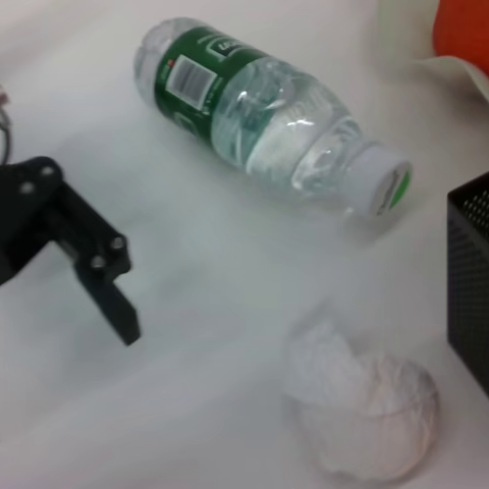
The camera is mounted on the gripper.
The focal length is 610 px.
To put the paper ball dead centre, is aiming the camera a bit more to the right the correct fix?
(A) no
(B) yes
B
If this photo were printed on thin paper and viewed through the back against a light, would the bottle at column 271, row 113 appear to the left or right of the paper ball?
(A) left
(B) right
B
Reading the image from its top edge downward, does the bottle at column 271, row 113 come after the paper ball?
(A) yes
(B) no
B
